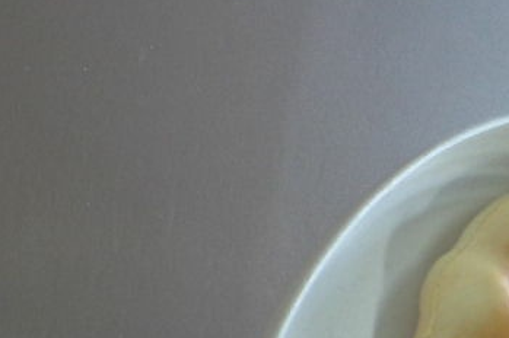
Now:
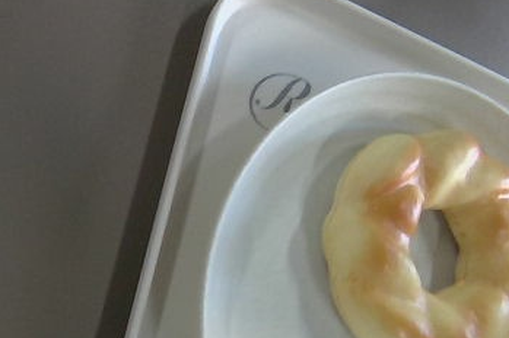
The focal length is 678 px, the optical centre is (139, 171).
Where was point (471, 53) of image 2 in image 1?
out of view
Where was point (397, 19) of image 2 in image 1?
out of view
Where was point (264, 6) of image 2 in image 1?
out of view
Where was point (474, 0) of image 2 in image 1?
out of view
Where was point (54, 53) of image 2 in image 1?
out of view
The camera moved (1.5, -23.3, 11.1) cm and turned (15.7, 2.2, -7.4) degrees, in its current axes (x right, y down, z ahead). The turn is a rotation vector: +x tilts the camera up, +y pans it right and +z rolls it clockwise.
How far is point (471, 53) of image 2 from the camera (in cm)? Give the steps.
Match in image 1: out of view, so can't triangulate
Estimated depth ≈ 32.9 cm
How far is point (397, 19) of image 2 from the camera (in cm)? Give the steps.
Match in image 1: out of view, so can't triangulate
Estimated depth ≈ 31.5 cm
